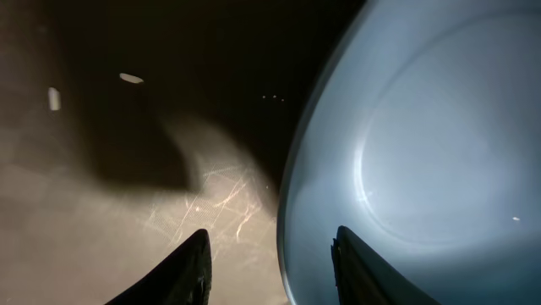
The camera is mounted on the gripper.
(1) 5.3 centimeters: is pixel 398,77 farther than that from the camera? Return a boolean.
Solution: True
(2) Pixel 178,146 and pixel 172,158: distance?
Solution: 0.6 centimeters
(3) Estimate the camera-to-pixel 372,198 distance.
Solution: 12.0 centimeters
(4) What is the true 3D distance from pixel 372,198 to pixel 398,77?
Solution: 5.1 centimeters
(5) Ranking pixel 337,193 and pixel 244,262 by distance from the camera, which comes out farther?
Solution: Pixel 244,262
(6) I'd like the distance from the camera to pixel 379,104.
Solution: 10.5 centimeters
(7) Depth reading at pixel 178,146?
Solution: 10.7 centimeters
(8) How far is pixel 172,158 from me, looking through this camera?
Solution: 10.8 centimeters
